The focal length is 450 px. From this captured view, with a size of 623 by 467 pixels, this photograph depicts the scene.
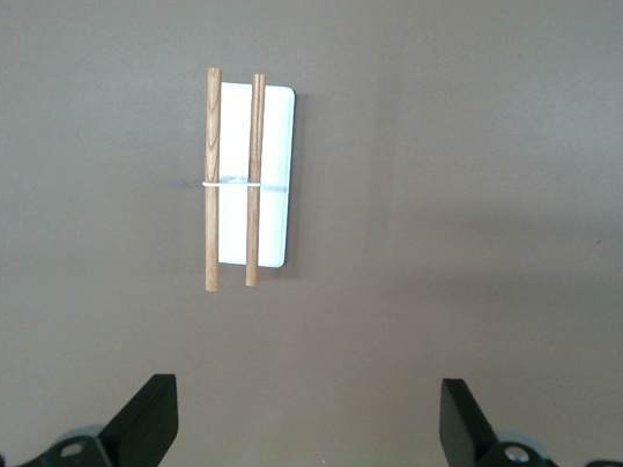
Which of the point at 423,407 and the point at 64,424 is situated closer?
the point at 423,407

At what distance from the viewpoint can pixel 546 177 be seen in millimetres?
576

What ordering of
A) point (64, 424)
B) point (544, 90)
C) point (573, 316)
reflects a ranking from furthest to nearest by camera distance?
point (64, 424) > point (573, 316) > point (544, 90)

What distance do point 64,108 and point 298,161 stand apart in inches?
12.78

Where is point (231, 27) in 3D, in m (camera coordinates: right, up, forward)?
(-0.102, 0.265, 0.581)

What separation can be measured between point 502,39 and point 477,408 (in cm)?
55.4

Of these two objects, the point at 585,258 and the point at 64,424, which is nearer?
the point at 585,258

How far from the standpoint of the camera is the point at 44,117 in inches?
24.58

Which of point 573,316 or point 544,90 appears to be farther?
point 573,316

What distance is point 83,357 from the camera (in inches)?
26.94

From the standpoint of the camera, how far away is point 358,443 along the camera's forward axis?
2.194 feet

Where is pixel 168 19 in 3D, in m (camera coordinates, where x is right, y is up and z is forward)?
(-0.184, 0.277, 0.587)

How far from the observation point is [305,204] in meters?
0.612

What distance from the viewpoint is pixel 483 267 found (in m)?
0.605

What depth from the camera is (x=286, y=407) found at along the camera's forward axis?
669 mm

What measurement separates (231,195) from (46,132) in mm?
273

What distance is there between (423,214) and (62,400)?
0.608 meters

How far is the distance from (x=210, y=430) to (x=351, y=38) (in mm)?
597

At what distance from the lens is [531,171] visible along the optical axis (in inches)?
22.69

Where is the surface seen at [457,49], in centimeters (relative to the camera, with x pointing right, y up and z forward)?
(18.6, 23.5, 55.9)

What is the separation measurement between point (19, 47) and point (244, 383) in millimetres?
550

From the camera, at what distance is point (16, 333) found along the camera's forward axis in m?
0.686

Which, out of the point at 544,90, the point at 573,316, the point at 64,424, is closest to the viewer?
the point at 544,90
